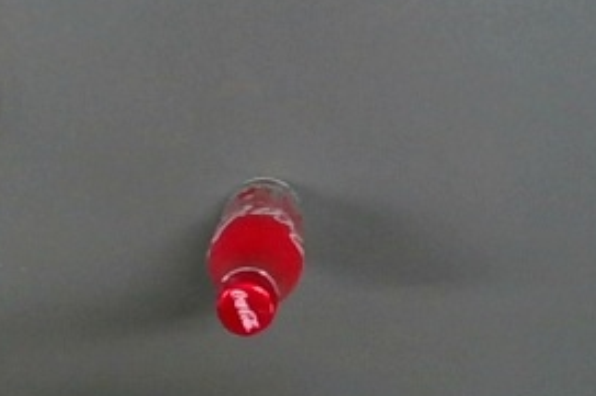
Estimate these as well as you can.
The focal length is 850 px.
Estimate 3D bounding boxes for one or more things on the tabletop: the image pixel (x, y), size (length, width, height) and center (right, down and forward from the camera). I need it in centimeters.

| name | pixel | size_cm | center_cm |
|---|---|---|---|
| red bottle | [257, 248] | [4.6, 3.9, 19.4] | [-2.2, 2.3, 48.6] |

